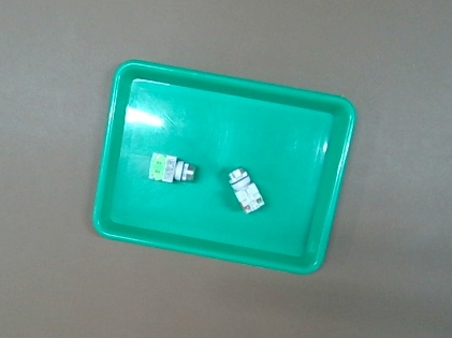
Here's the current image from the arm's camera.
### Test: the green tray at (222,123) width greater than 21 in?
No.

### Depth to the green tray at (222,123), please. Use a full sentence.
The green tray at (222,123) appears at a camera distance of 0.599 m.

